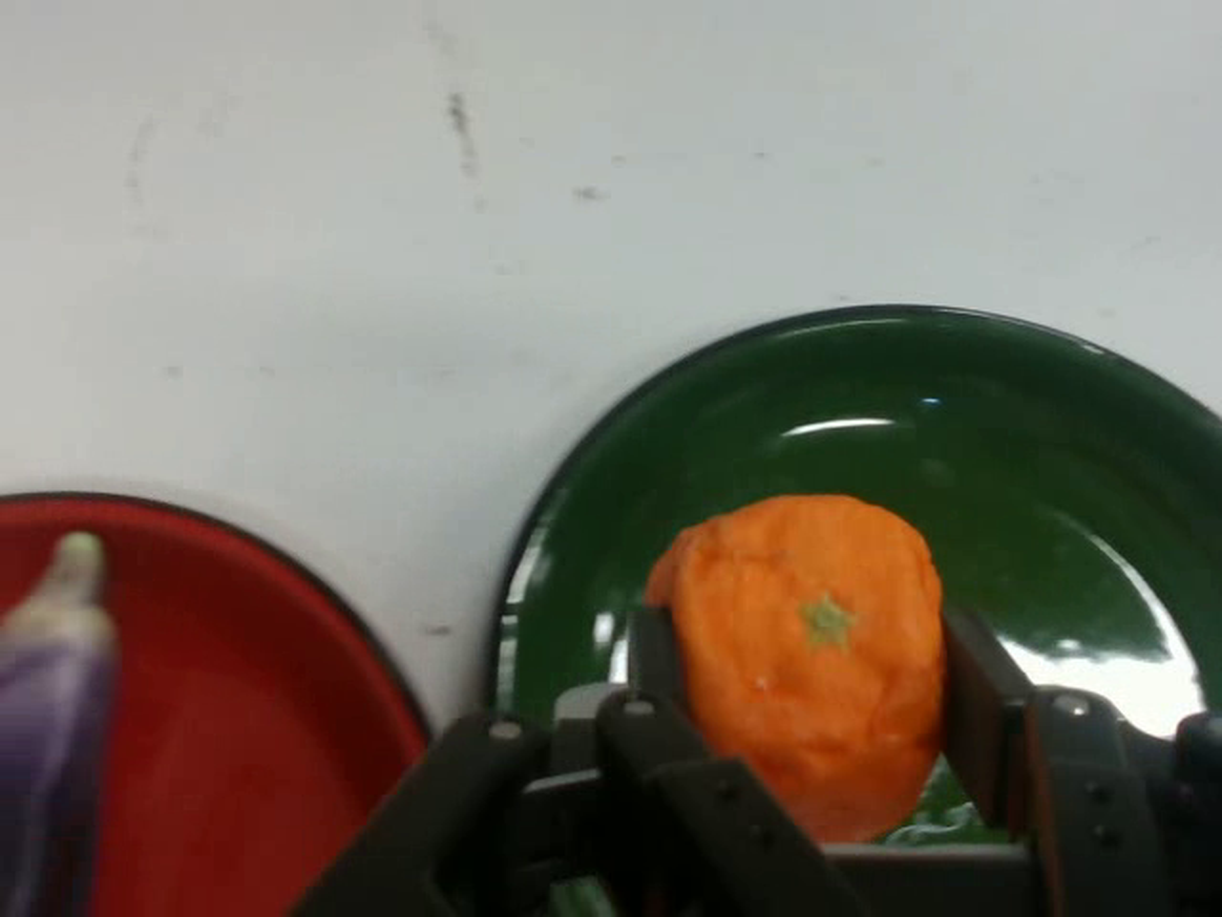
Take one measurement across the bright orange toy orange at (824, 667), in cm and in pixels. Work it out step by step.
Physical span ≈ 5.3 cm
Opposite edges: (759, 502), (887, 827)
Apparent span = √((887 − 759)² + (827 − 502)²) = 349 px
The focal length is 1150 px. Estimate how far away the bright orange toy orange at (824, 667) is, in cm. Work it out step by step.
Distance from the camera = focal length × physical span ÷ apparent span = 1150 × 5.3 ÷ 349 = 17.5 cm
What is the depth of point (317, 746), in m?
0.306
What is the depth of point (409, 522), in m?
0.344
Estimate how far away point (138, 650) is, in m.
0.321
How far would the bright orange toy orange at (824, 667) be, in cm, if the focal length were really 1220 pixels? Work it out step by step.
Distance from the camera = focal length × physical span ÷ apparent span = 1220 × 5.3 ÷ 349 = 18.5 cm
